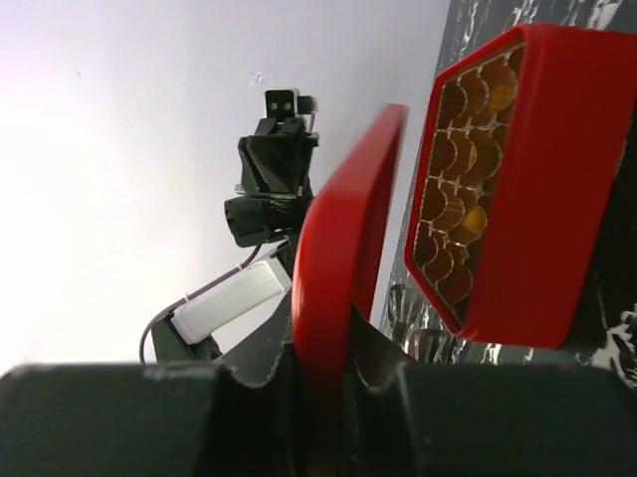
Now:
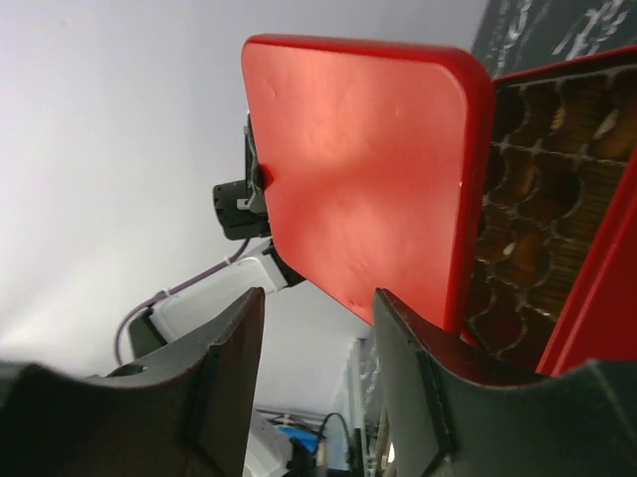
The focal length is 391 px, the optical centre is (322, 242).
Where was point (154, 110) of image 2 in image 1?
[160, 140]
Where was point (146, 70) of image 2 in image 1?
[151, 105]
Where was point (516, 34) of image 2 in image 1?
[468, 37]
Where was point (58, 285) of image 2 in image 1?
[83, 310]
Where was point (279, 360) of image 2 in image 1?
hidden
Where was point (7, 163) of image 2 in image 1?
[34, 200]
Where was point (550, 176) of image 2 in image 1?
[483, 148]
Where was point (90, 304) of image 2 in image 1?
[113, 327]
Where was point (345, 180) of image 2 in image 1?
moved
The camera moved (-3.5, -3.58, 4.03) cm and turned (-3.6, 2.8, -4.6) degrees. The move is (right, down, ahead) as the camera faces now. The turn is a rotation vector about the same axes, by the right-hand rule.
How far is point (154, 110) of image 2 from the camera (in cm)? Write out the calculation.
Match in image 1: (160, 140)
Lens distortion: small
With the camera's turn undone = (160, 140) rotated by (3.6, -2.8, 4.6) degrees = (144, 97)
Parallax in y = 97 - 110 = -13 px
Pixels from centre = 97 - 242 = -145 px
Depth = (focal length · move down - pixels from centre · move ahead) / parallax = (391 · (-3.58) - (-145) · 4.03) / (-13) = (-1399.78 - (-584.35)) / (-13) = -815.43 / (-13) = 62.7 cm
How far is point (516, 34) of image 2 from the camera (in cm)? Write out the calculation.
Match in image 1: (468, 37)
Lens distortion: small
With the camera's turn undone = (468, 37) rotated by (3.6, -2.8, 4.6) degrees = (468, 21)
Parallax in x = 468 - 516 = -48 px
Pixels from centre = 468 - 322 = 146 px
Depth = (focal length · move right - pixels from centre · move ahead) / parallax = (391 · (-3.5) - 146 · 4.03) / (-48) = (-1368.5 - 588.38) / (-48) = -1956.88 / (-48) = 40.8 cm
